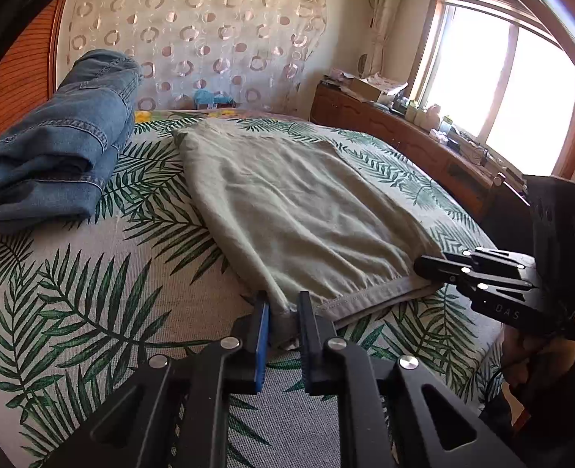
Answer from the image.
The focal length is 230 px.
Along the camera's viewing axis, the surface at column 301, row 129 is 40.8 cm out.
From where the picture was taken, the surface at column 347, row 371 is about 6.0 cm away.
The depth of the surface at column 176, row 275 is 13.7 cm.
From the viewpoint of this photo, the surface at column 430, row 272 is 17.0 cm away.
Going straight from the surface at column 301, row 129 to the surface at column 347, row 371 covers 42.0 cm.
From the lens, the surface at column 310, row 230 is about 18.5 cm away.
